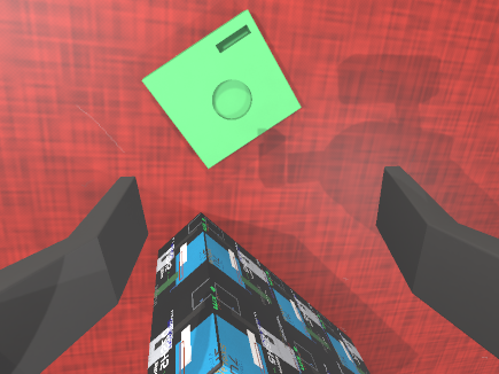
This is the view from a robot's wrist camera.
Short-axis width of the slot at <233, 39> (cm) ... 0.6
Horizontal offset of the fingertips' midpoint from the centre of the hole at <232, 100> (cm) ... 1.3
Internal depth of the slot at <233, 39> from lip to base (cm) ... 1.1
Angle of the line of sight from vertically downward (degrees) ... 27
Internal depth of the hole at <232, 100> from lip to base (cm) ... 0.5
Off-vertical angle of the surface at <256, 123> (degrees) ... 90
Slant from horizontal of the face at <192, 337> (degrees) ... 90
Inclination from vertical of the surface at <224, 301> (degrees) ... 0
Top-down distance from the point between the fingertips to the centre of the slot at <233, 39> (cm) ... 4.6
